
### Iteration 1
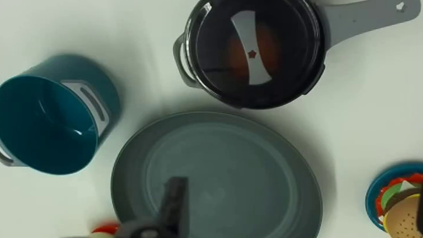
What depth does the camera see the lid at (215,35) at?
348 mm
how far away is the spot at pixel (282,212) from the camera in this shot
517 mm
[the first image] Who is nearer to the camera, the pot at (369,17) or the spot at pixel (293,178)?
the pot at (369,17)

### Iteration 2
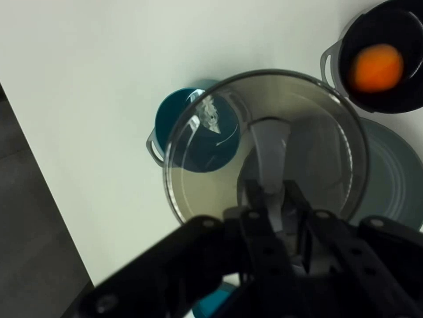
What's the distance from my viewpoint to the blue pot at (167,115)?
440 mm
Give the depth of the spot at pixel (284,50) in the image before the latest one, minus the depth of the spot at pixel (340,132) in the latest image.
154 mm
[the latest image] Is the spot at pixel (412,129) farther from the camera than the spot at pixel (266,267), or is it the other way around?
the spot at pixel (412,129)
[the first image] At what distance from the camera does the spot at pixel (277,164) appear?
491 mm
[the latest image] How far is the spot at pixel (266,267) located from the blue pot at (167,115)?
368 mm
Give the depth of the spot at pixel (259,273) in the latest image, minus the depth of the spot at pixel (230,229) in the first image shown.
-461 mm
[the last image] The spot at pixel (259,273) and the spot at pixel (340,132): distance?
132 mm
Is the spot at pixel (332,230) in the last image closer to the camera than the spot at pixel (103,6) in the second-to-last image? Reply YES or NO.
YES
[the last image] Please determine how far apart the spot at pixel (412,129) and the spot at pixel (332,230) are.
384 mm
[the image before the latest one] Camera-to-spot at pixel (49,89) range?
507 mm
